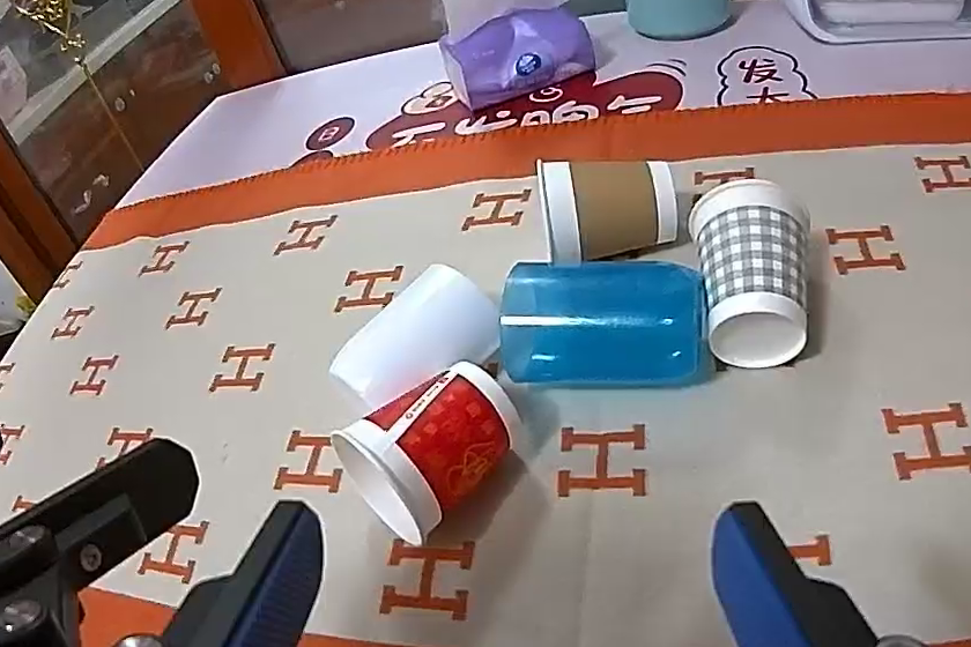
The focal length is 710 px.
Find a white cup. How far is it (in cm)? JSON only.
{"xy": [417, 329], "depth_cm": 39.0}
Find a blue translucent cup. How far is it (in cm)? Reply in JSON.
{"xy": [602, 324], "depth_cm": 36.2}
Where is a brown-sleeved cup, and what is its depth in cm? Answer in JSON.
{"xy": [610, 208], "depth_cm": 43.0}
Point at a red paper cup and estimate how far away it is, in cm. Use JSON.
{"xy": [435, 451], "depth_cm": 32.4}
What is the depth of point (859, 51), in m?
0.594
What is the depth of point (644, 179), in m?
0.432
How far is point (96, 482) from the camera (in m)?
0.119
